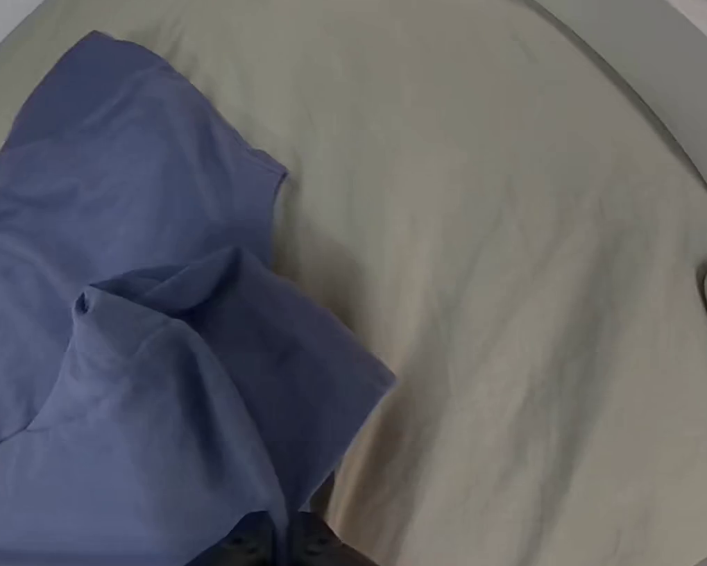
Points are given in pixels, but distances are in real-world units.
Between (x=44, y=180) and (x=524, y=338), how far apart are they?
0.330m

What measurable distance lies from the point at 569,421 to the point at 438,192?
106mm

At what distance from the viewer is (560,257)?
149 mm

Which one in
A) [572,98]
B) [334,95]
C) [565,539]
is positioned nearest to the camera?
[565,539]

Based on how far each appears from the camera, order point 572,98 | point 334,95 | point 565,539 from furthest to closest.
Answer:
point 334,95, point 572,98, point 565,539

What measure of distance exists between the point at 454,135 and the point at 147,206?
168mm

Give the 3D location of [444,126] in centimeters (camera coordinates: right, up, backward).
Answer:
(4.6, 7.7, -18.4)

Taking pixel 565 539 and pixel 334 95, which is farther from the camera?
pixel 334 95

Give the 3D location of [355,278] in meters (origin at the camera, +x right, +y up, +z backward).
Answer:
(0.001, 0.002, -0.165)

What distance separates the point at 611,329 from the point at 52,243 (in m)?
0.321

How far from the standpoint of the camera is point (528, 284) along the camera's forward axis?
14.9cm

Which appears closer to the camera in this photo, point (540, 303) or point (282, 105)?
point (540, 303)

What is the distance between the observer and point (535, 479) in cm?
12.5

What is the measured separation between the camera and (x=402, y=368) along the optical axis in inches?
5.81

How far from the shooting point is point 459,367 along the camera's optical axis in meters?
0.143

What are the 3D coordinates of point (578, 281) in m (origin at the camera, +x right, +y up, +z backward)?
(0.090, 0.004, -0.144)

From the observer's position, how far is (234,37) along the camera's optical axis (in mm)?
248

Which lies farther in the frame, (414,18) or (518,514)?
(414,18)

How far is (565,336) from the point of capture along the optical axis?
138 millimetres

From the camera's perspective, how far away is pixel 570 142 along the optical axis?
16.5cm

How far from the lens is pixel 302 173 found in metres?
0.190

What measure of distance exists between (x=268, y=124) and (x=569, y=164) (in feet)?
0.501

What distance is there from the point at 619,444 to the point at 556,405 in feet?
0.104
